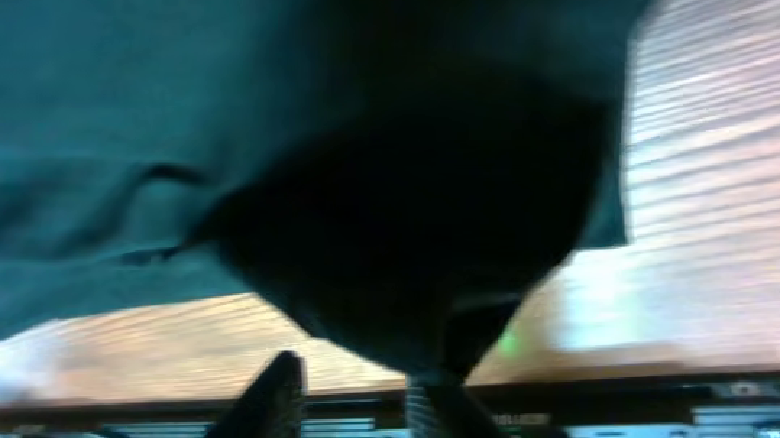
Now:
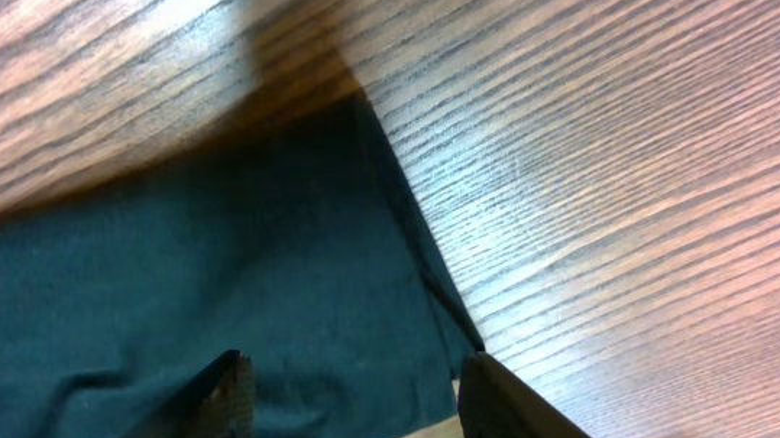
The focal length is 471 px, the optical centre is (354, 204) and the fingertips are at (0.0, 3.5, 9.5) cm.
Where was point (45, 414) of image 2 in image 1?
[118, 199]
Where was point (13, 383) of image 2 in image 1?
[90, 156]
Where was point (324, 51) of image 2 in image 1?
out of view
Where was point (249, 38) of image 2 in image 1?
out of view
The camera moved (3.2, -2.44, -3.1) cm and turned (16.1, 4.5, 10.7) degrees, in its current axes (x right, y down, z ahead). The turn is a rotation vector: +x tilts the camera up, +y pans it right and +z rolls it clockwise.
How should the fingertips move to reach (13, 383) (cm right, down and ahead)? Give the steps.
In image 1: (90, 156)
Lens distortion: small, but the shift is too small to rely on once the turn is undone
Depth by eye ≈ 18.4 cm
Right of the camera ≈ -13.5 cm
Down from the camera ≈ 7.1 cm
From the fingertips = (right, down, depth) - fingertips = (-13.5, 7.1, 18.4) - (0.0, 3.5, 9.5) = (-13.5, 3.6, 8.9) cm
Between the fingers? no
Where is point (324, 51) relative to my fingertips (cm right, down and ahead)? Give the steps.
In image 1: out of view, so can't triangulate
Depth by eye ≈ 13.0 cm
Right of the camera = (x - centre x) · depth / focal length = (324 - 354) · 13.0 / 471 = -0.8 cm
Down from the camera = (y - centre y) · depth / focal length = (51 - 204) · 13.0 / 471 = -4.2 cm
From the fingertips = (right, down, depth) - fingertips = (-0.8, -4.2, 13.0) - (0.0, 3.5, 9.5) = (-0.8, -7.7, 3.5) cm
Between the fingers? no
